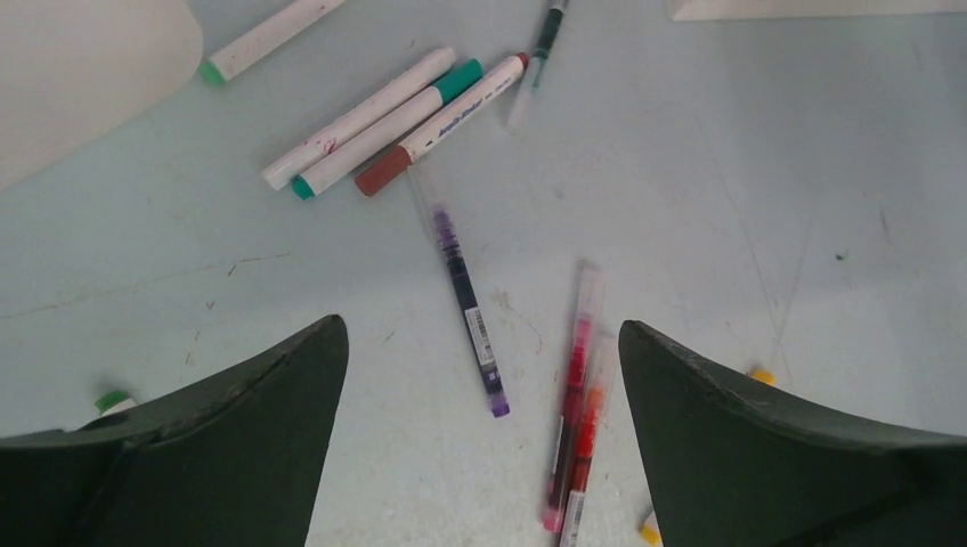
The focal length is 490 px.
The marker at column 498, row 80 is located 17.9 cm from the end effector's fingertips.
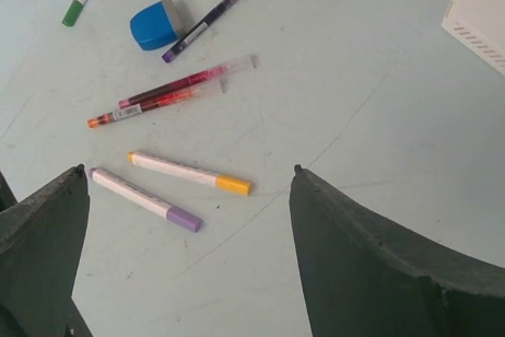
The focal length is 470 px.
The yellow-capped marker at column 225, row 183 is located 28.0 cm from the end effector's fingertips.
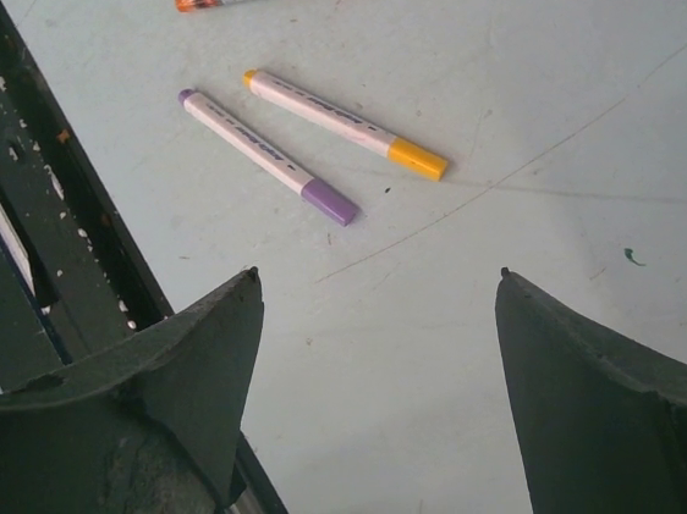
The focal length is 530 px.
The marker at column 240, row 136 is located 17.8 cm from the end effector's fingertips.
